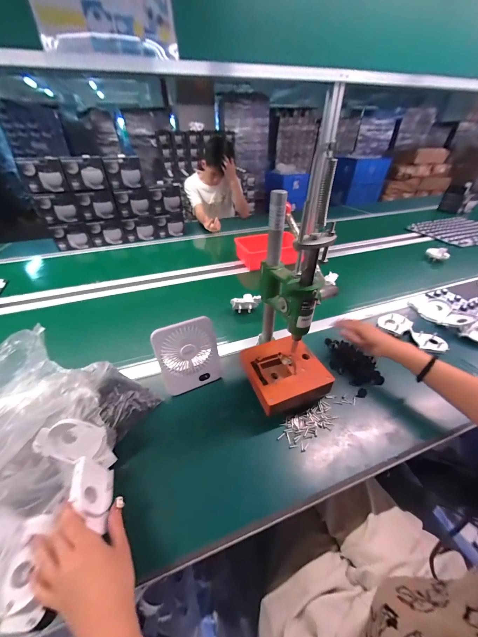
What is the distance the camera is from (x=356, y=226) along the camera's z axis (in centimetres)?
163.6

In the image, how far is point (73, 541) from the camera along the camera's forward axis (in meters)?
0.29

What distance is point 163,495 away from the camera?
0.42 m

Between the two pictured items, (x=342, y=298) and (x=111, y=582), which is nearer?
(x=111, y=582)

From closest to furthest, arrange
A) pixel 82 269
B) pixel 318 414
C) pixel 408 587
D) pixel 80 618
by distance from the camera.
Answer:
pixel 80 618 < pixel 408 587 < pixel 318 414 < pixel 82 269

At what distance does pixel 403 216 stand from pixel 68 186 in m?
2.11

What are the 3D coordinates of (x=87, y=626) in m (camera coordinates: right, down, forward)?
(-0.161, 0.326, 0.240)

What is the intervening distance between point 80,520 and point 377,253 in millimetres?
1406

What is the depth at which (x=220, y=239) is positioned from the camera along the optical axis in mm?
1348

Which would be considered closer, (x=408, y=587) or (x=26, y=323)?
(x=408, y=587)

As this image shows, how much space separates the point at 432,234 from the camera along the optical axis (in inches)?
47.94

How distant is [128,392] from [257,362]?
0.28m

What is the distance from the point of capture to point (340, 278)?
3.882 ft

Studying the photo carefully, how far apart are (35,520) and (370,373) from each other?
0.65 m

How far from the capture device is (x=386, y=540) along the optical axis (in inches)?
15.98

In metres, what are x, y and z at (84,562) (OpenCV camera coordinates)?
(-0.186, 0.293, 0.273)

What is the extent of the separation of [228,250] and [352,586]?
1.35 meters

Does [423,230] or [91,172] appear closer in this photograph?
[91,172]

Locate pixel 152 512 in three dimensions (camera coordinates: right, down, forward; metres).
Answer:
(-0.151, 0.339, 0.396)

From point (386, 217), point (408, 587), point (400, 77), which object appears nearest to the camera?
point (408, 587)

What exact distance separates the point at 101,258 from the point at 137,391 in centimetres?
99.9

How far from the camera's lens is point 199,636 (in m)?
0.37

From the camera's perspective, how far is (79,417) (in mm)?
416
